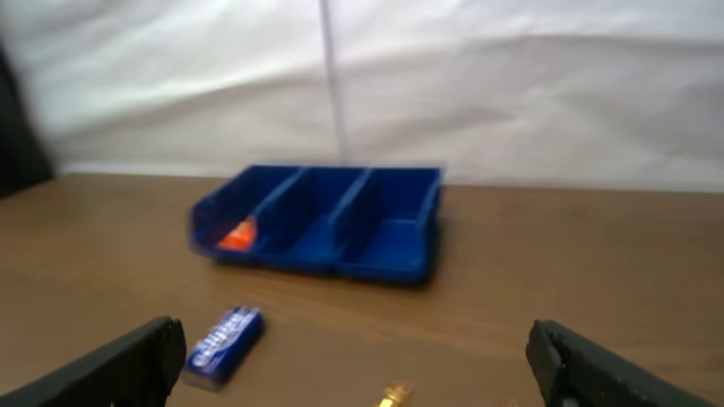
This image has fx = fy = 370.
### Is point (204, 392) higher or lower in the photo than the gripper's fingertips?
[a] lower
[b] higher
[a]

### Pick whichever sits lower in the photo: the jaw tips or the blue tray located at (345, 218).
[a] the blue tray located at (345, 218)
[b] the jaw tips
[b]

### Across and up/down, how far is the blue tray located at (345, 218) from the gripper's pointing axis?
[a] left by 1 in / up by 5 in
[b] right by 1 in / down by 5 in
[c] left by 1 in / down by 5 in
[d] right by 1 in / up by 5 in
[c]

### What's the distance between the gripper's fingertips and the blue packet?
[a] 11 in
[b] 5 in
[a]

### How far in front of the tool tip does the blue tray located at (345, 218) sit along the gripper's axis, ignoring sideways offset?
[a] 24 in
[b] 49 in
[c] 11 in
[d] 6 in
[c]

